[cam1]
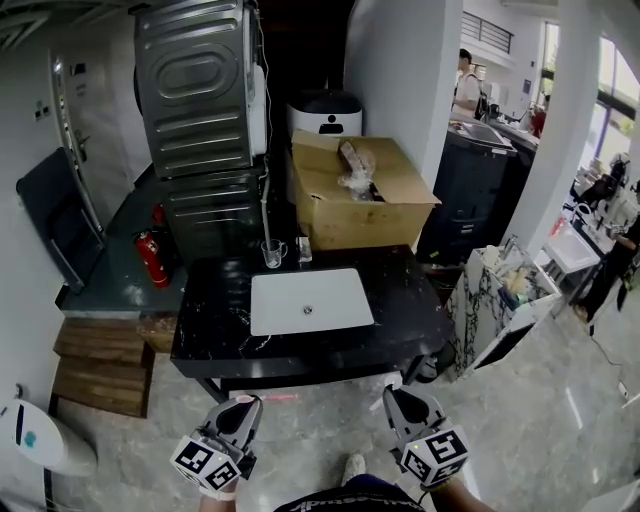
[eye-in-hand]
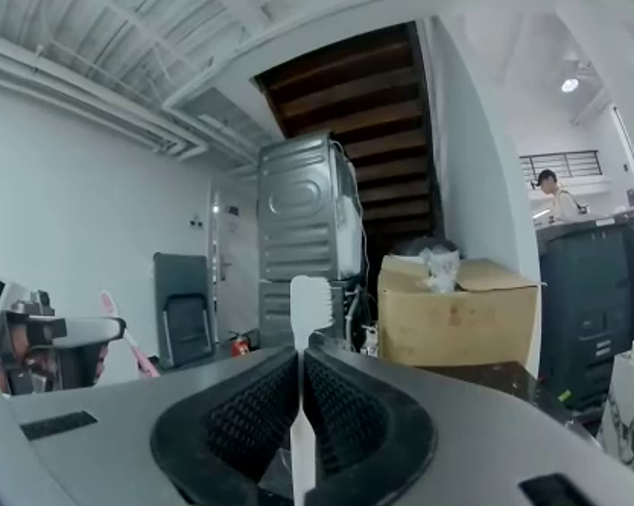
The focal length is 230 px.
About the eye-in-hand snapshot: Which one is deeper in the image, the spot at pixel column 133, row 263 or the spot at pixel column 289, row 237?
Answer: the spot at pixel column 133, row 263
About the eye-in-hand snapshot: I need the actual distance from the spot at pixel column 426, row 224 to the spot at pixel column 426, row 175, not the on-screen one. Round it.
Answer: 2 ft
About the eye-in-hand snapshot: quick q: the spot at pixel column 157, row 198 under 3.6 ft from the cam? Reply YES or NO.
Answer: NO
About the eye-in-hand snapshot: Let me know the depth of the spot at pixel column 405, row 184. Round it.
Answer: 7 ft
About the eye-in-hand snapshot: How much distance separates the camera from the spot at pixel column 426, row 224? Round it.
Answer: 8 ft
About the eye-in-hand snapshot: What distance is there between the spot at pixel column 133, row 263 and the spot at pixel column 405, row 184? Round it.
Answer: 9 ft
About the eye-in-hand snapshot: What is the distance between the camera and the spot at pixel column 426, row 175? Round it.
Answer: 7 ft
